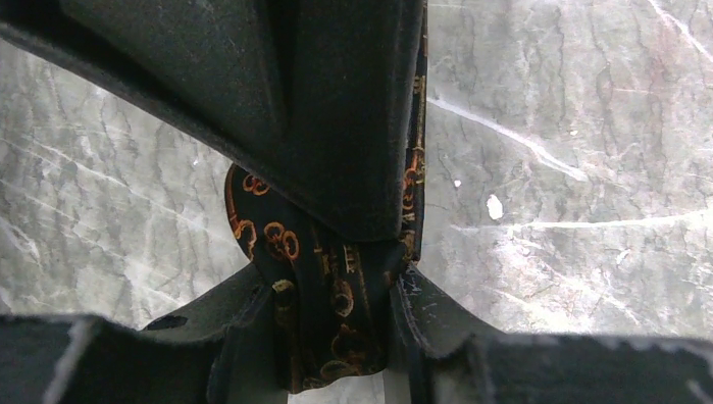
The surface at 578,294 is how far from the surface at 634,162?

5.0 cm

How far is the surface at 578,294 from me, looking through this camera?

15.1 cm

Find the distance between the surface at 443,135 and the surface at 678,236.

8.8 cm

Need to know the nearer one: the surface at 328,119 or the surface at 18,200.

The surface at 328,119

